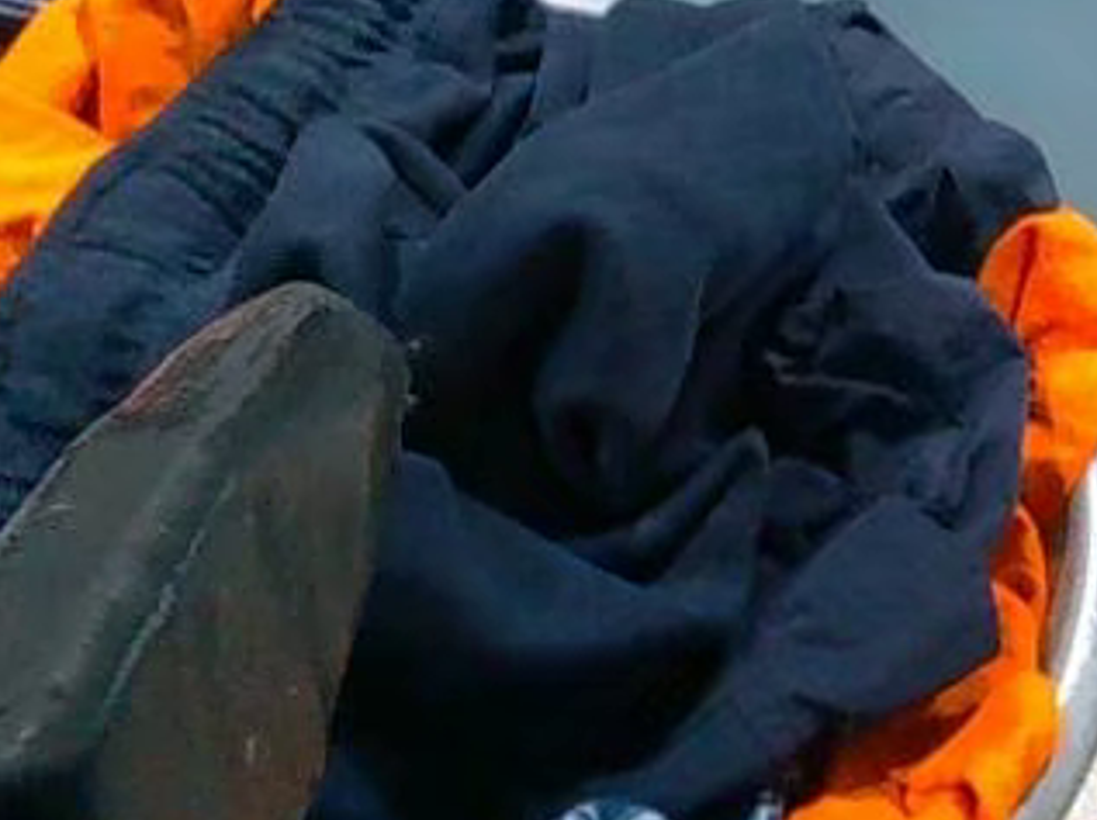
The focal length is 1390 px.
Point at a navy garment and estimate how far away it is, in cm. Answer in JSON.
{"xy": [666, 243], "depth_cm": 28.7}
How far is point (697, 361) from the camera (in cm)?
31.7
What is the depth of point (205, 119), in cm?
33.6
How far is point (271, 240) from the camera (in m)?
0.274
